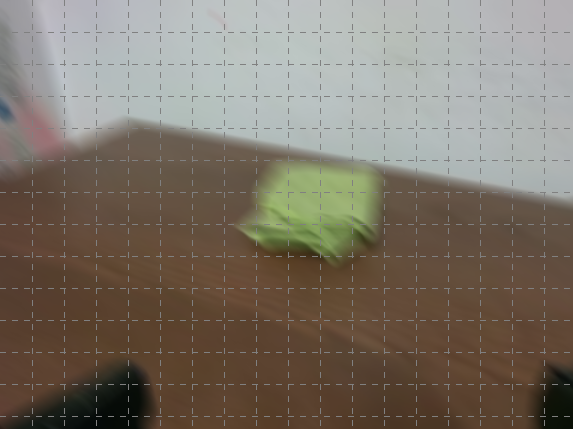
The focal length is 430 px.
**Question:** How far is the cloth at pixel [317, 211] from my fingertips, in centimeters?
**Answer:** Right now, the cloth at pixel [317, 211] is 35.3 centimetres from the gripper tips.

